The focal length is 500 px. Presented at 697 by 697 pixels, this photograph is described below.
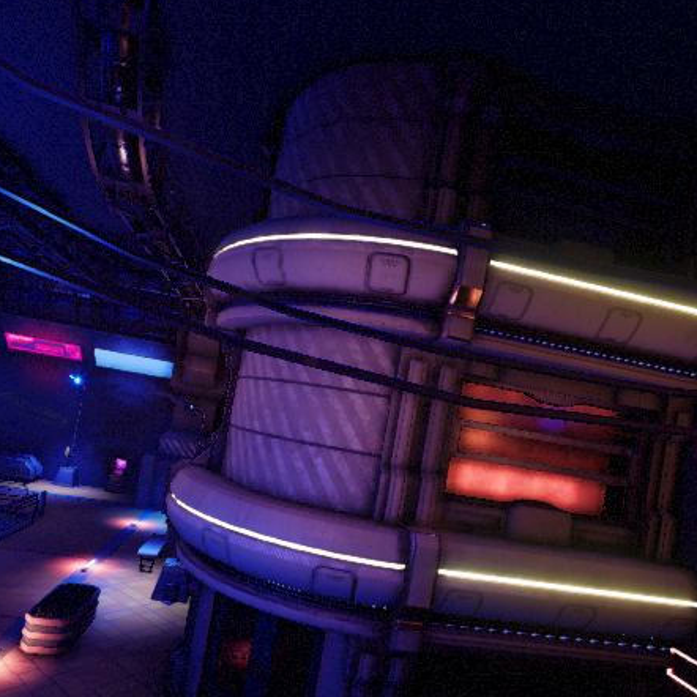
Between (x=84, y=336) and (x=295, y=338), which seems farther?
(x=84, y=336)

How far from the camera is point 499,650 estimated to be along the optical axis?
24.5ft

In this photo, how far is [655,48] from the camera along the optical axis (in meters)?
8.43

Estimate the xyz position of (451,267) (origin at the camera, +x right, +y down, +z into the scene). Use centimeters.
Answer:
(153, -115, 763)

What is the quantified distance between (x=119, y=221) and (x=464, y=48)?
1678cm

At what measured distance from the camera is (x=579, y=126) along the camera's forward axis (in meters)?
9.57

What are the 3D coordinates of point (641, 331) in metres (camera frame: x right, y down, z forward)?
(4.70, -0.22, 8.21)

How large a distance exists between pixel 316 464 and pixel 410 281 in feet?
11.0

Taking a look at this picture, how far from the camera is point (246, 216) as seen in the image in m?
18.4

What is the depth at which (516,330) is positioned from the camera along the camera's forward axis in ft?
27.0

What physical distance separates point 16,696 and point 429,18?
14.0 meters

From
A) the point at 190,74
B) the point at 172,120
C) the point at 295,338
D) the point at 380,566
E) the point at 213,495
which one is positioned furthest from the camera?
the point at 172,120

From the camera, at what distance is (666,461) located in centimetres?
881

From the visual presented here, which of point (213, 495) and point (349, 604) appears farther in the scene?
point (213, 495)

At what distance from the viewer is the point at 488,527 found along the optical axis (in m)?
8.34

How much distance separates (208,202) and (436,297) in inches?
487

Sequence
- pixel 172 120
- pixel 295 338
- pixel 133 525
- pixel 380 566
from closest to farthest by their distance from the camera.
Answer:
pixel 380 566 → pixel 295 338 → pixel 172 120 → pixel 133 525

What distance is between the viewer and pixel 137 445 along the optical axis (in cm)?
2900

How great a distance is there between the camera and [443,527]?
8184 mm

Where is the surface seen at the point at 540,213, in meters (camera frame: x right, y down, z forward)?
(3.44, -2.35, 9.41)

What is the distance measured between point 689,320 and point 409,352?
4.54 meters

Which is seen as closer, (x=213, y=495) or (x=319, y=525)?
(x=319, y=525)

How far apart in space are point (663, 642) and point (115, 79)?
1344 centimetres
